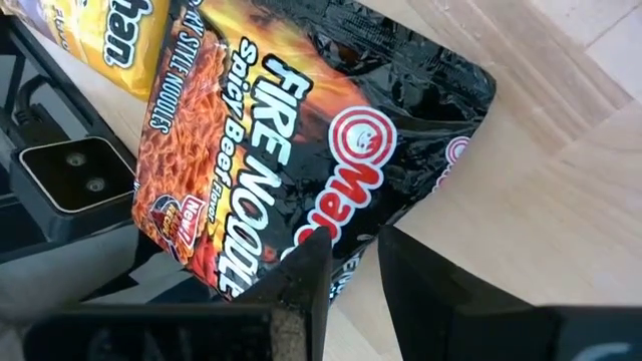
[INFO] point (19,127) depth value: 17.7 cm
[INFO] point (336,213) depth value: 11.5 cm
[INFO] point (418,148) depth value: 10.5 cm
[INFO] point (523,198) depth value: 11.4 cm
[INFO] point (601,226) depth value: 10.7 cm
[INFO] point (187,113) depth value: 13.4 cm
